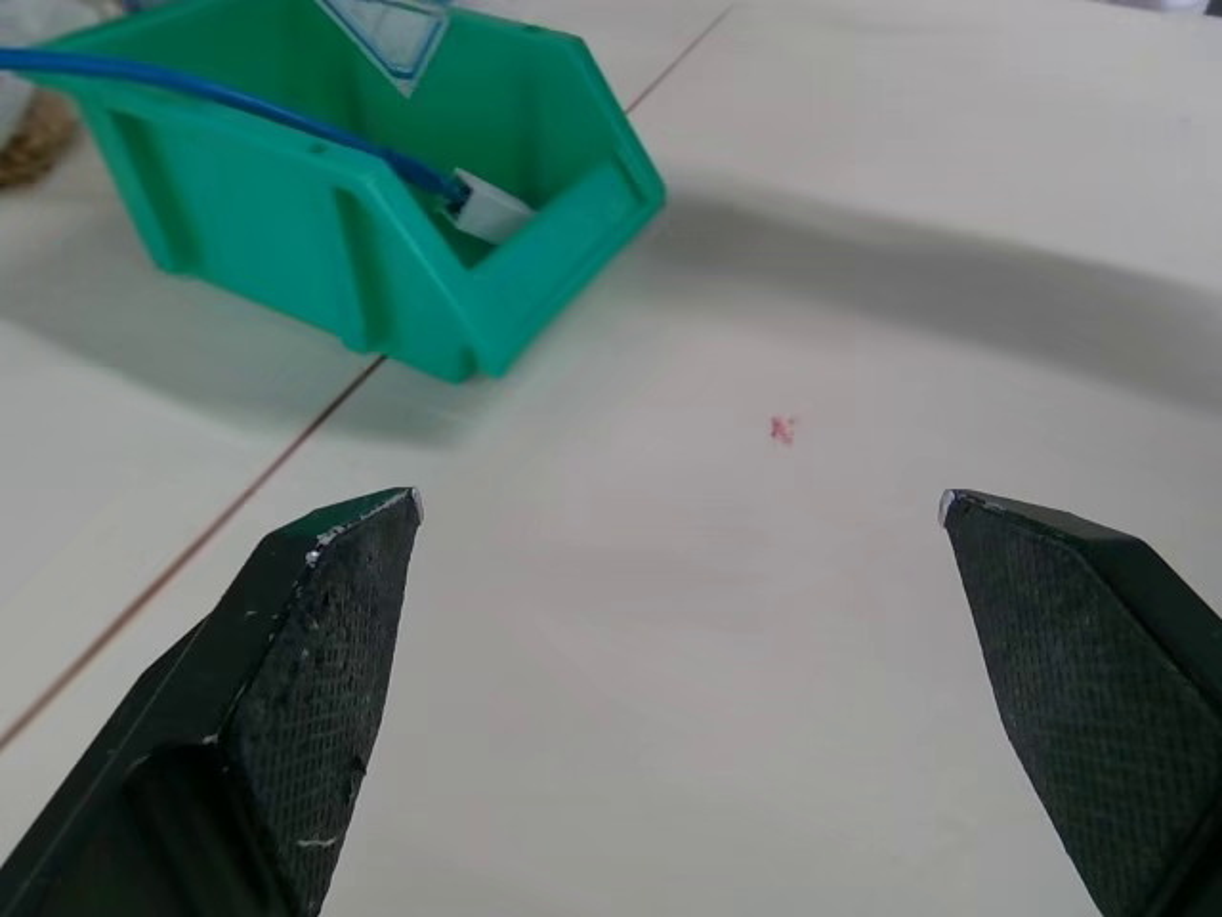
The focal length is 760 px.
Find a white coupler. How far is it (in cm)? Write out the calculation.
Pixel: (485, 201)
Endpoints: (472, 236), (496, 188)
Span in pixels = √((496 - 472)² + (236 - 188)²) = 54 px
Actual span ≈ 2.0 cm
Depth = focal length · actual span / span in pixels = 760 · 2.0 / 54 = 28.1 cm
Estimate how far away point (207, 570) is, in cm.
19.9
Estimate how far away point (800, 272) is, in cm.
30.4
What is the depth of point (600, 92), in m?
0.257
